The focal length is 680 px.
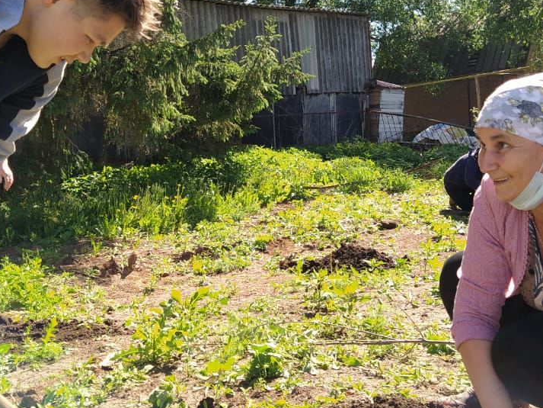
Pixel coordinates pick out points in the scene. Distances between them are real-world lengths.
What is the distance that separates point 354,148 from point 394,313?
34.4 ft

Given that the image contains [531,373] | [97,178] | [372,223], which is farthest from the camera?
[97,178]

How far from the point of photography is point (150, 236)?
20.5 ft

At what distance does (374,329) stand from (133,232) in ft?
10.9

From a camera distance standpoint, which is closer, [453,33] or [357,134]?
[357,134]

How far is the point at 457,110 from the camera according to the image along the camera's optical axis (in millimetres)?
20511

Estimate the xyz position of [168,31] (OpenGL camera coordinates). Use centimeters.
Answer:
(-112, 187, -729)

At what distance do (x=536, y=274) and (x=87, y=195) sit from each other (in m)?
5.76

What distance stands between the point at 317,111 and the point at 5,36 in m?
15.9

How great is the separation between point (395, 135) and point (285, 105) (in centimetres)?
417

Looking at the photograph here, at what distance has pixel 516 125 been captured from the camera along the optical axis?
5.92 ft

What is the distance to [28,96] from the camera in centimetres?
178

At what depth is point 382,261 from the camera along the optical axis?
4.85m

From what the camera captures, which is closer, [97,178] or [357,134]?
[97,178]

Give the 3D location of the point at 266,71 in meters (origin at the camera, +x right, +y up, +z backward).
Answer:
(-0.06, 1.76, -8.93)

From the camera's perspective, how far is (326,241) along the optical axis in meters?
5.76

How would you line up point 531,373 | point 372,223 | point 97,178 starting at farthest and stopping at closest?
point 97,178 → point 372,223 → point 531,373

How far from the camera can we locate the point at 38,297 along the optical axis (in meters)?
4.18

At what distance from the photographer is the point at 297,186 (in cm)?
868

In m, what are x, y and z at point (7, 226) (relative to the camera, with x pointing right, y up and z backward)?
(-2.38, -0.20, -6.13)

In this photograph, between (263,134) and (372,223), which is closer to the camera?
(372,223)

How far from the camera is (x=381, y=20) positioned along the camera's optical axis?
978 inches

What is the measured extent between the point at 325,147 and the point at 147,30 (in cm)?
1348
